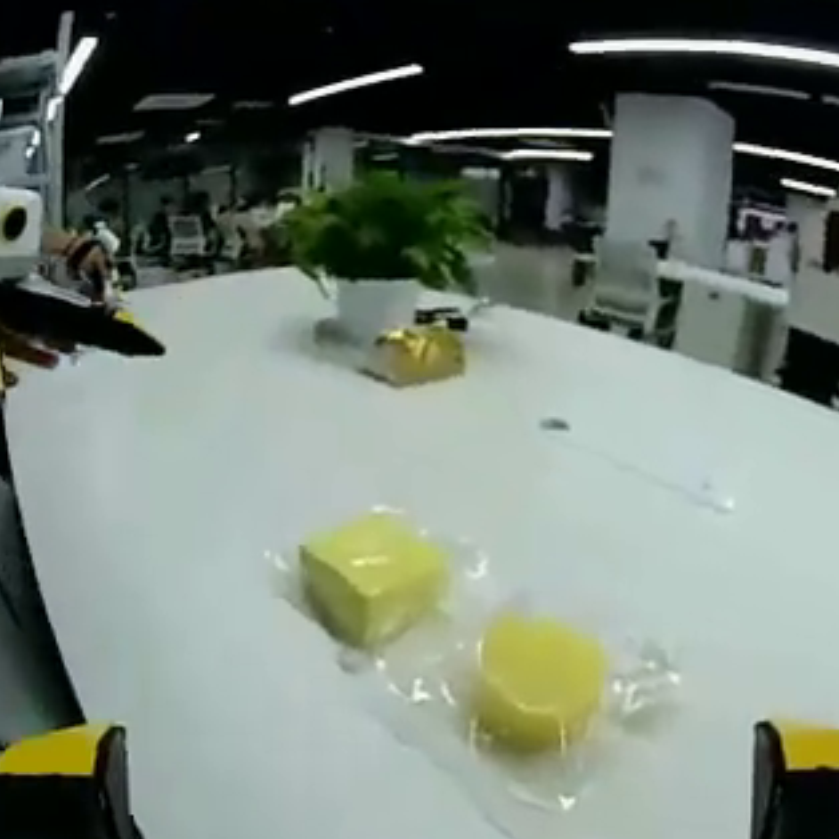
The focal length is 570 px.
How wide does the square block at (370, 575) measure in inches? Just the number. 3.8
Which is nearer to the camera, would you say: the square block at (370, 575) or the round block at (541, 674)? round block
